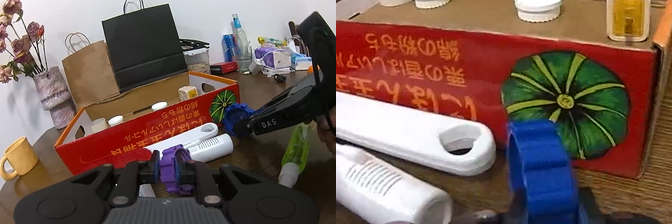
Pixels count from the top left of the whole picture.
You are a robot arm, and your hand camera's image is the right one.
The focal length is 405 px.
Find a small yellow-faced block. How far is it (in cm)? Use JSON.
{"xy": [627, 9], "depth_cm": 29.2}
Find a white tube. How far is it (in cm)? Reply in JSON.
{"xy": [385, 188], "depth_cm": 15.5}
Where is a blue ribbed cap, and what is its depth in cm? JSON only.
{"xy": [539, 171], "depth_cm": 12.2}
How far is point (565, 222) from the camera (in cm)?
11.8
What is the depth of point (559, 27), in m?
0.34
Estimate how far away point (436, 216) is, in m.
0.15
